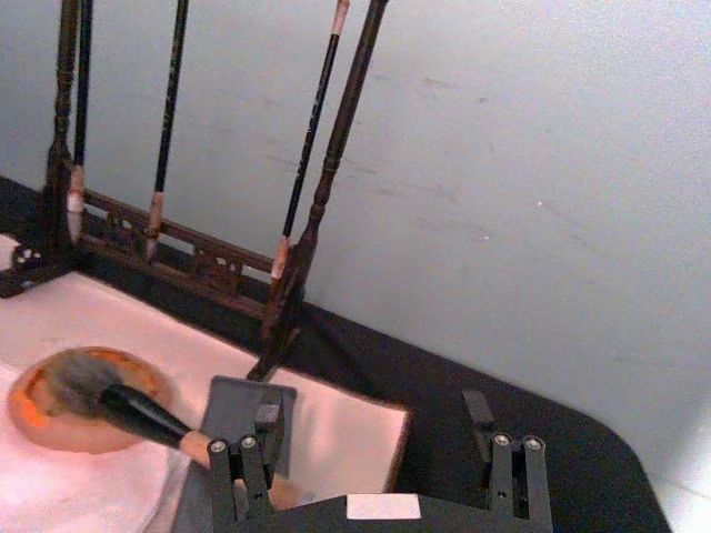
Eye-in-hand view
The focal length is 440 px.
<question>does point <87, 422> sit closer to the lens than point <602, 317> does
Write 1 for yes and 0 for no.</question>
<answer>1</answer>
<question>Distance from camera to point <311, 298> minus distance to point <183, 20>: what is it in cm? A rough figure will do. Number only.</question>
<answer>23</answer>
<question>Depth reading at point <346, 190> in cm? A rough figure will do. Number only.</question>
<answer>50</answer>
<question>Is the gap between the camera and point <658, 275> smaller than 58 cm? Write 1 for yes and 0 for no.</question>
<answer>1</answer>
<question>Distance from point <87, 422> to point <183, 20> in cm? A rough figure will do. Number only.</question>
<answer>30</answer>
